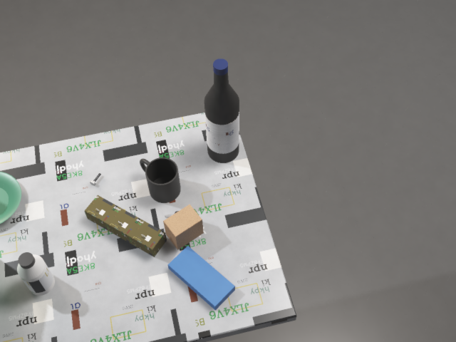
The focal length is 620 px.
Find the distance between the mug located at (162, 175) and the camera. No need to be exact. 1.5 meters.
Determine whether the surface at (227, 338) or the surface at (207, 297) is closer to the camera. The surface at (207, 297).
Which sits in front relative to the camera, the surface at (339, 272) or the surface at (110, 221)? The surface at (110, 221).
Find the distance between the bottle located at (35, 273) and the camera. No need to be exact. 1.2 meters.
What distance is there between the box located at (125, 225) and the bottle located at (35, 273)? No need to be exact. 0.2 meters.
